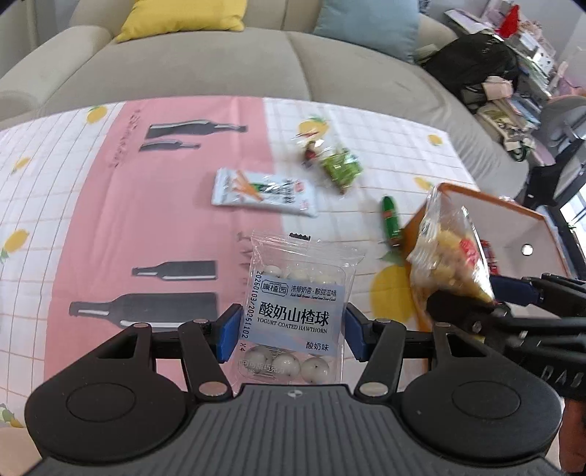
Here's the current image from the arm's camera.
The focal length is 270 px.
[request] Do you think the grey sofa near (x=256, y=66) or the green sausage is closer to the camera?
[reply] green sausage
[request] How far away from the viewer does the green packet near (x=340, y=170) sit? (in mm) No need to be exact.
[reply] 381
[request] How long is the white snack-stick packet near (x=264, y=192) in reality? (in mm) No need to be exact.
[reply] 139
